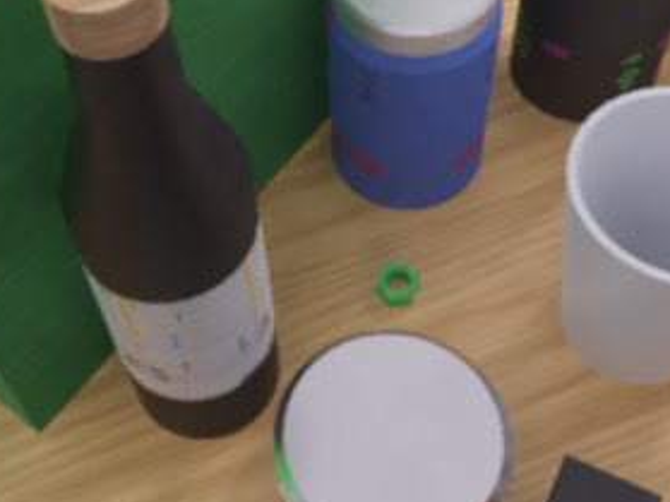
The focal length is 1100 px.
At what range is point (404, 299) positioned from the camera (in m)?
0.458

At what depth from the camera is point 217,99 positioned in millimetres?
413

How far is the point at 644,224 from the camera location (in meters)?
0.450

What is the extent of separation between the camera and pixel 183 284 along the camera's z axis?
1.080 ft

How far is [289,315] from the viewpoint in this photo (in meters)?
0.463

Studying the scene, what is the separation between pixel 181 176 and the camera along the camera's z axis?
11.85 inches

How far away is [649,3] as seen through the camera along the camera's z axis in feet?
1.433

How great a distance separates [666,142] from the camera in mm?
412

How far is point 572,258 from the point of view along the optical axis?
39.8 centimetres
